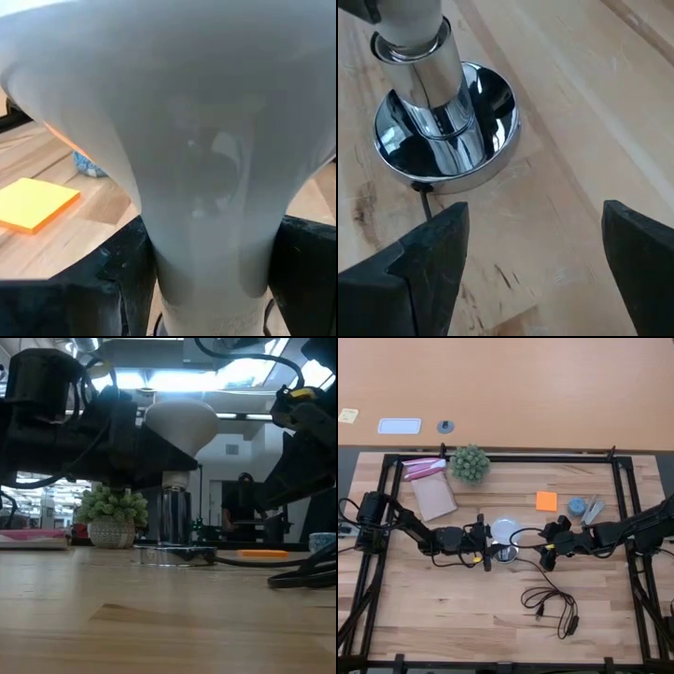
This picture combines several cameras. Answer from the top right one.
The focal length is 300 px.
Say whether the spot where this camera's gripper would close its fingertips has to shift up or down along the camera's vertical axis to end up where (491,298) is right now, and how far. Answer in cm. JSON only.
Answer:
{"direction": "down", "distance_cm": 5.0}

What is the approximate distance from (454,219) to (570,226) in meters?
0.102

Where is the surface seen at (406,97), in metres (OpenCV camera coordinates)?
(-0.055, -0.039, 0.166)

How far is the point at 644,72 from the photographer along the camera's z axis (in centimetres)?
22.5

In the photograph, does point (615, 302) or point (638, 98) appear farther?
point (638, 98)

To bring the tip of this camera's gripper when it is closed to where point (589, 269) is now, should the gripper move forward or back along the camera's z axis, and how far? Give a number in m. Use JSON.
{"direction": "forward", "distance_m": 0.052}

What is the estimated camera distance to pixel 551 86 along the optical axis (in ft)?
0.743

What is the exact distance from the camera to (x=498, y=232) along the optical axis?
176 mm

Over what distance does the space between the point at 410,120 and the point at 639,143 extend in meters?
0.149

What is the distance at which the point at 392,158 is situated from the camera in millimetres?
190

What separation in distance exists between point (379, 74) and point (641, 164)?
21.3 centimetres

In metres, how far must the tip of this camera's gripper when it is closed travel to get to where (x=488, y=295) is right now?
0.073

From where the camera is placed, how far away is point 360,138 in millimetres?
219

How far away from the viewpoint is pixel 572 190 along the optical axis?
7.28 inches

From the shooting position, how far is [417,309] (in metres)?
0.062

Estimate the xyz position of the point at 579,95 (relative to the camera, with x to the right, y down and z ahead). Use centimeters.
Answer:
(5.3, -5.3, 22.0)

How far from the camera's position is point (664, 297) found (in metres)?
0.071

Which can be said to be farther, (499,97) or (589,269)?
(499,97)

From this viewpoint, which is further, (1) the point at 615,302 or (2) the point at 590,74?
(2) the point at 590,74

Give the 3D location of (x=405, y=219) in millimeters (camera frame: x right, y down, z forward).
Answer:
(-61, 32, 185)

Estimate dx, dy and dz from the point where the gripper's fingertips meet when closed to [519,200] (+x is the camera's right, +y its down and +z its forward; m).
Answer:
(-0.003, 0.001, 0.076)

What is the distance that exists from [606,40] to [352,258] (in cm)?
24.3

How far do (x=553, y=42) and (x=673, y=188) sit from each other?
149 millimetres

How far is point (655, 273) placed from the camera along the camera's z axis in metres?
0.074

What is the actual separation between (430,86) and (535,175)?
0.082 metres
